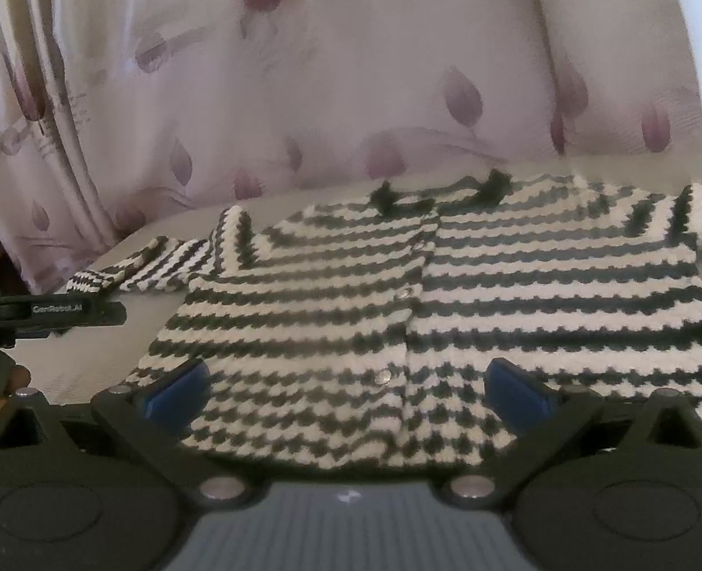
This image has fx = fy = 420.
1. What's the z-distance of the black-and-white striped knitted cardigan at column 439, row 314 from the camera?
31.1 centimeters.
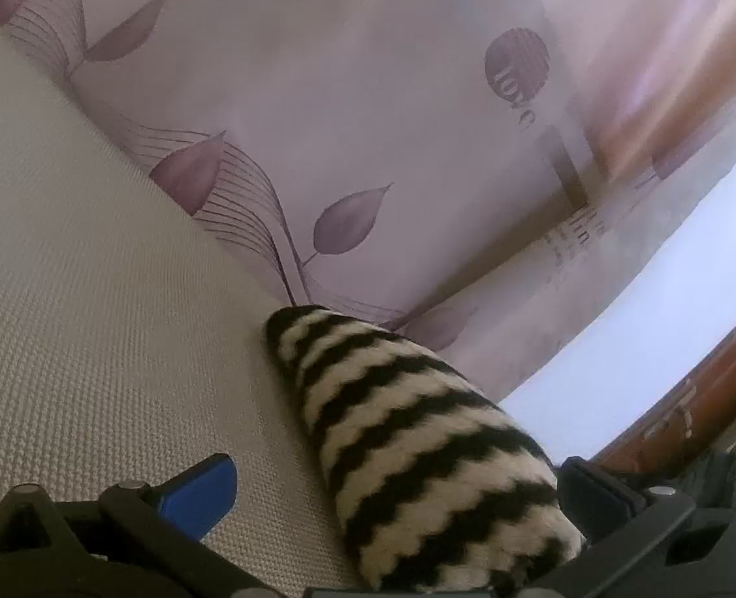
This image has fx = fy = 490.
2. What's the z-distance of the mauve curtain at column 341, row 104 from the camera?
40.3 centimeters.
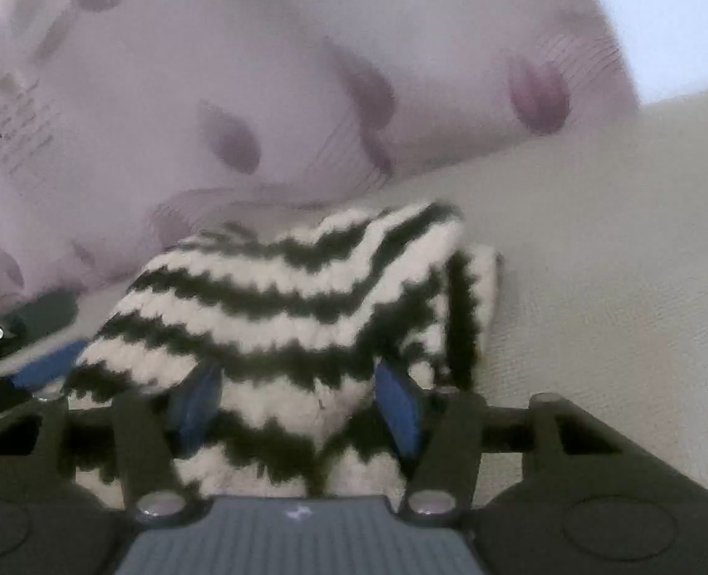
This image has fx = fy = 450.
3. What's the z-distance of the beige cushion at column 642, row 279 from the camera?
20.8 centimeters.
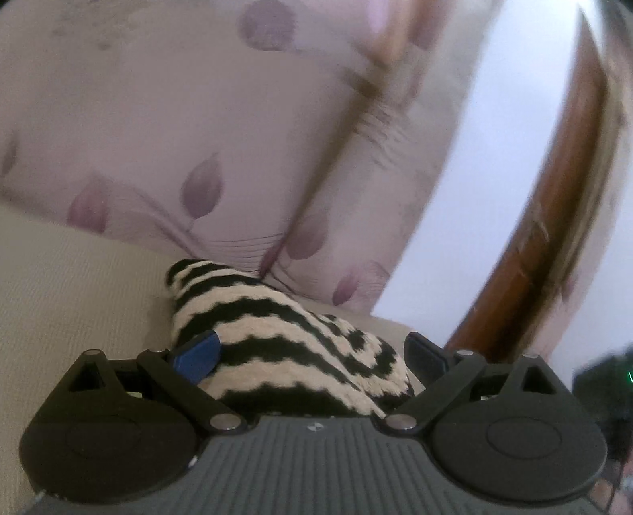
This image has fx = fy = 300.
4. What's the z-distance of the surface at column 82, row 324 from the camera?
19.5 centimeters.
